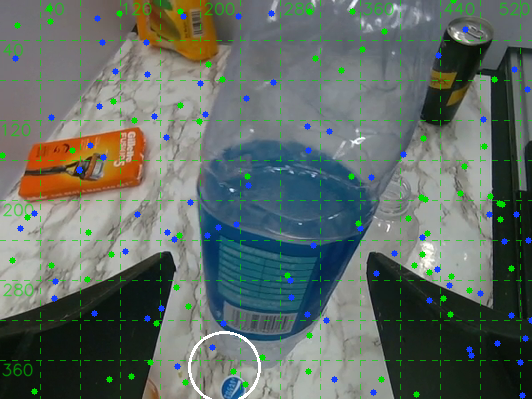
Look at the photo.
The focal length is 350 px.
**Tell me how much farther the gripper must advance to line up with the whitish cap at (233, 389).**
The gripper's remaining advance to be level with the whitish cap at (233, 389) is 14 mm.

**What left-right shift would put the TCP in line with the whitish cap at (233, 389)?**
The lateral move that lines the hand up with the whitish cap at (233, 389) is 47 mm left.

